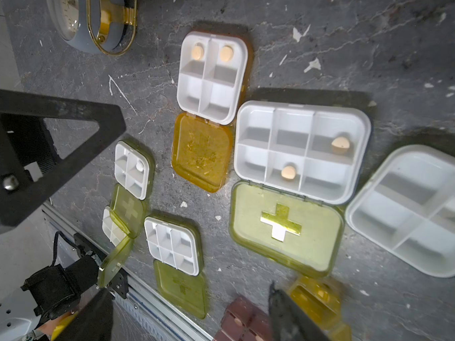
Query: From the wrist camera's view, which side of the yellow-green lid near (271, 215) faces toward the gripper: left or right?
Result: left
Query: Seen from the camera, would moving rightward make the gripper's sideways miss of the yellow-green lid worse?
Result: no
